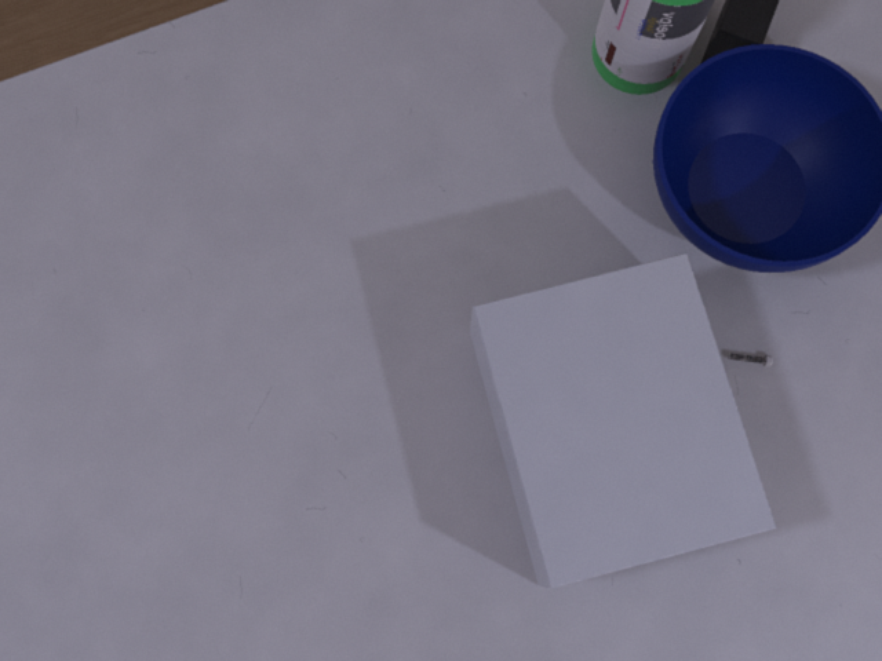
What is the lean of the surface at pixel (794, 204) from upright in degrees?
90°.

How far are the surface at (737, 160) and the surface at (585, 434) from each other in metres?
0.21 metres.

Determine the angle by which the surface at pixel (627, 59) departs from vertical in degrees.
0°.

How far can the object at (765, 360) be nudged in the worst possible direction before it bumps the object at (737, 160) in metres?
0.05 metres.

